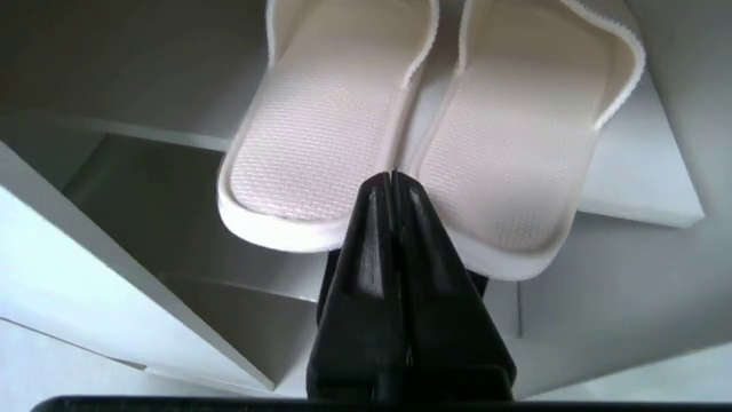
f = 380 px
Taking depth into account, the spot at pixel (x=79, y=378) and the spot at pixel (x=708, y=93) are 33.3 in apart.
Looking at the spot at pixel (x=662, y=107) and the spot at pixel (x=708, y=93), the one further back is the spot at pixel (x=662, y=107).
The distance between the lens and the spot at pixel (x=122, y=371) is 24.8 in.
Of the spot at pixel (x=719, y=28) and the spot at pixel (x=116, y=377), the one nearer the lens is the spot at pixel (x=719, y=28).
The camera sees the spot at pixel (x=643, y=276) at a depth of 8.2 in.
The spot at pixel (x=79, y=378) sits 24.2 in from the camera.
